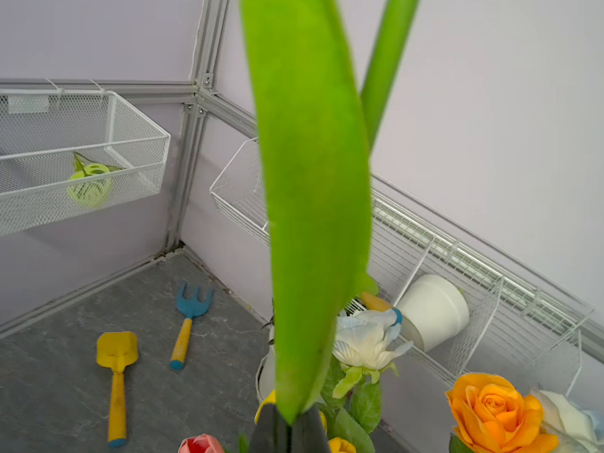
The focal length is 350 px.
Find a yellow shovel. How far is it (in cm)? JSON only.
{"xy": [117, 344], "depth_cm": 65.7}
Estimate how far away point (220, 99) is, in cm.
73.4
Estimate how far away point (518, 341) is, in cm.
52.6
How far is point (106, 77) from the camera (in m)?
0.588
